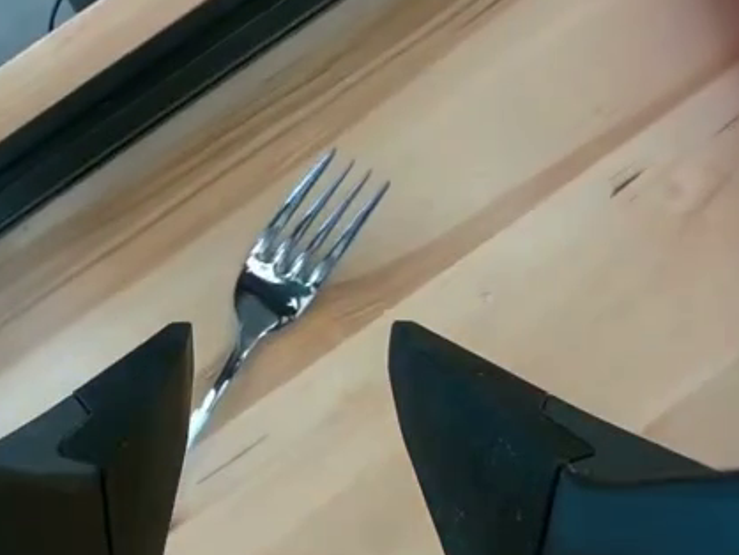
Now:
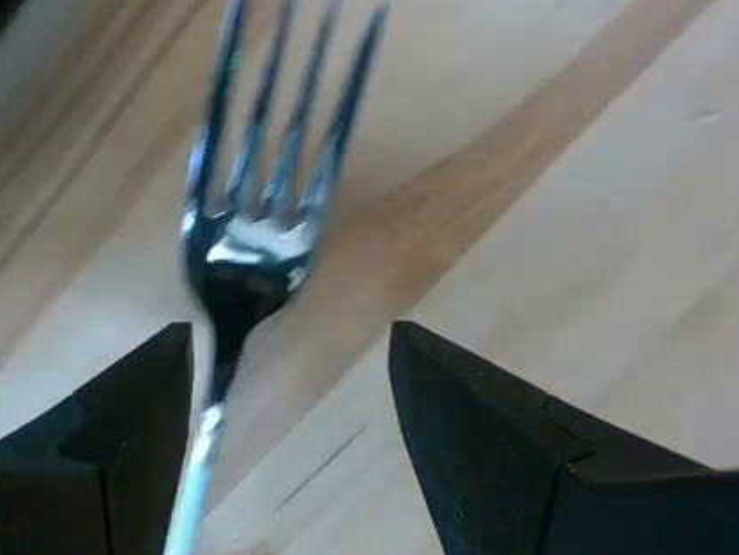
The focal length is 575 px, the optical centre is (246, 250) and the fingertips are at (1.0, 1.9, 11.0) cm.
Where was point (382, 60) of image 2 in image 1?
[379, 206]
